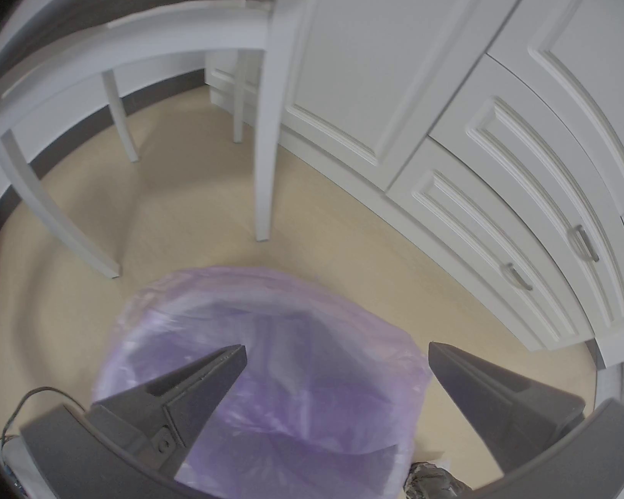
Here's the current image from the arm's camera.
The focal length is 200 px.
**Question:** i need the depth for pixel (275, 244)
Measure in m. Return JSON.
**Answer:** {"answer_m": 0.433}

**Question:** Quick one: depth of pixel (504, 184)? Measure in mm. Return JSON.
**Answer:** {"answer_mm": 260}

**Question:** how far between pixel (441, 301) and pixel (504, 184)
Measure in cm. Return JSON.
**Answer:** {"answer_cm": 32.5}

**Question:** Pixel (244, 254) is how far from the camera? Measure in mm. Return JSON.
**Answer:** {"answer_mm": 406}

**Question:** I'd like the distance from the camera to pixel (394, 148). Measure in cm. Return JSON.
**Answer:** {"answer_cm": 37.5}

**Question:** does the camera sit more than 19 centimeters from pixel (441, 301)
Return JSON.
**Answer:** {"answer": true}

